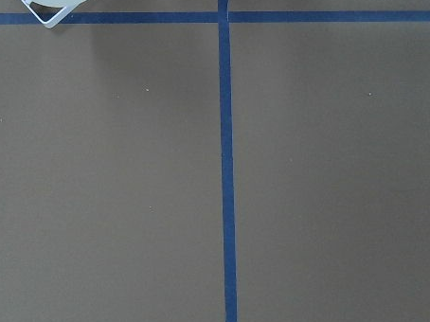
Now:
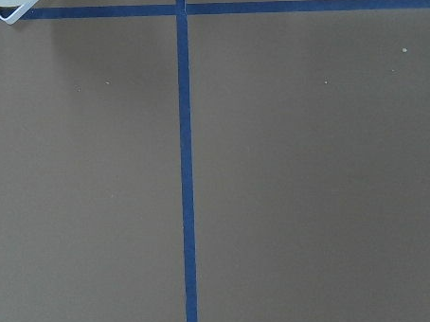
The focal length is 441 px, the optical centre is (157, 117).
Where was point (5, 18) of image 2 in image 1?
[45, 21]
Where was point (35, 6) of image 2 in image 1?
[75, 10]
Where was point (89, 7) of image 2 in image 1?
[130, 12]
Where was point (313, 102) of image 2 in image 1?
[356, 114]
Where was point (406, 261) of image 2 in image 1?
out of view
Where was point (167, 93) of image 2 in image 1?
[207, 101]
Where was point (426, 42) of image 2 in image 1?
out of view
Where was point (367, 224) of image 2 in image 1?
[411, 241]
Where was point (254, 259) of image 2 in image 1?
[295, 275]
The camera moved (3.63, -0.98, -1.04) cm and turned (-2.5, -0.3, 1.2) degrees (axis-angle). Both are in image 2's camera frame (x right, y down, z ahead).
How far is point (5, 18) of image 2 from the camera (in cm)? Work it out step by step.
In image 1: (45, 21)
Lens distortion: small
With the camera's turn undone = (45, 21) rotated by (2.5, 0.3, -1.2) degrees = (44, 3)
Parallax in x = 44 - 5 = 39 px
Pixels from centre = 44 - 157 = -113 px
Depth = (focal length * move right - pixels from centre * move ahead) / parallax = (441 * 3.63 - (-113) * (-1.04)) / 39 = (1600.83 - 117.52) / 39 = 1483.31 / 39 = 38.0 cm
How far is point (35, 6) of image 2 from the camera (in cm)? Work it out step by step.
In image 1: (75, 10)
Lens distortion: small
With the camera's turn undone = (75, 10) rotated by (2.5, 0.3, -1.2) degrees = (74, -9)
Parallax in x = 74 - 35 = 39 px
Pixels from centre = 74 - 157 = -83 px
Depth = (focal length * move right - pixels from centre * move ahead) / parallax = (441 * 3.63 - (-83) * (-1.04)) / 39 = (1600.83 - 86.32) / 39 = 1514.51 / 39 = 38.8 cm
